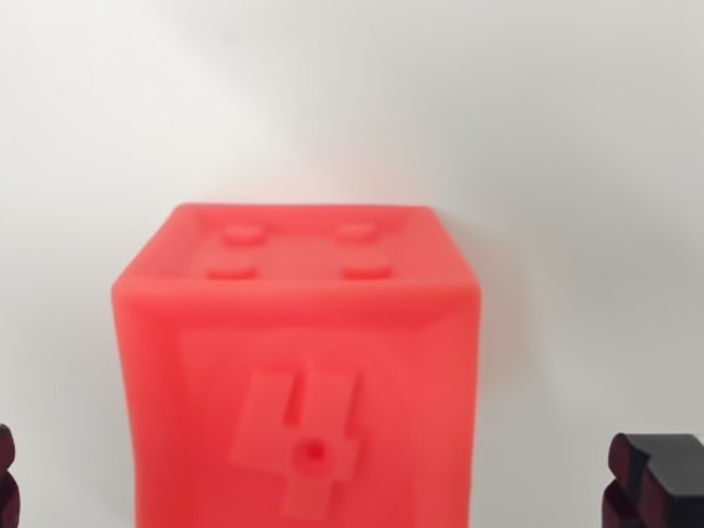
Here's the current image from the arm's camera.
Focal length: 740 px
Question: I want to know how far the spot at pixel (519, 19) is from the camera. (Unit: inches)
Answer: roughly 5.8 in

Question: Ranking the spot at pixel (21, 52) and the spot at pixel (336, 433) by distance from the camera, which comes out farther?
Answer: the spot at pixel (21, 52)

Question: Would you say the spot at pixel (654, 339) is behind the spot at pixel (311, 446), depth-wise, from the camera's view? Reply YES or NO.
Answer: YES

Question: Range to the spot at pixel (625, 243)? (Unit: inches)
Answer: roughly 6.4 in

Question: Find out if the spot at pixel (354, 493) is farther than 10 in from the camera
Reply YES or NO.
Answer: NO

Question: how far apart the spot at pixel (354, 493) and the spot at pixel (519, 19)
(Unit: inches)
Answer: roughly 3.7 in

